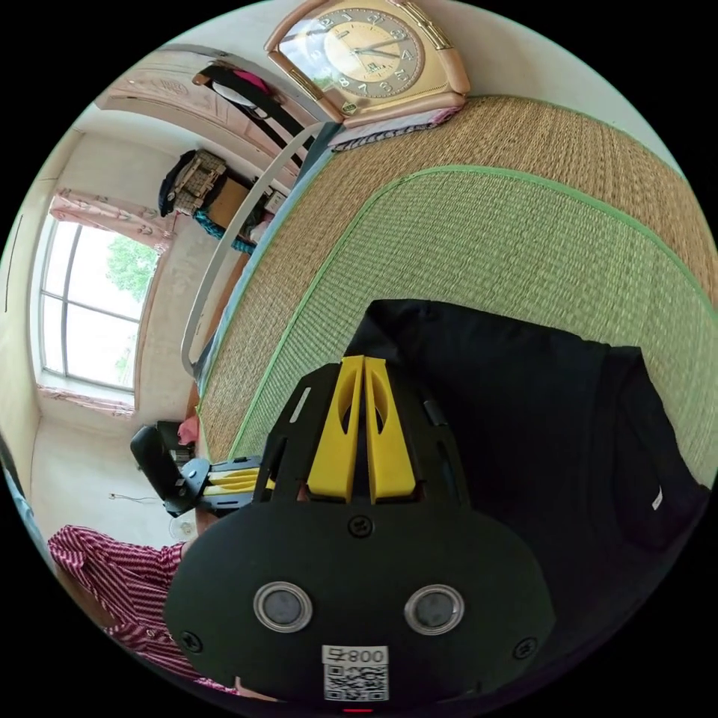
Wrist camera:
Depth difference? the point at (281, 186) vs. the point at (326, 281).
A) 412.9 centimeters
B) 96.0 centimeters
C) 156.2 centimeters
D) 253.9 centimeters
B
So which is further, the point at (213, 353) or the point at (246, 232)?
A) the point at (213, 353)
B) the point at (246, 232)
B
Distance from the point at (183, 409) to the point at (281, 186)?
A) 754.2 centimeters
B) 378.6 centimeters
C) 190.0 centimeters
B
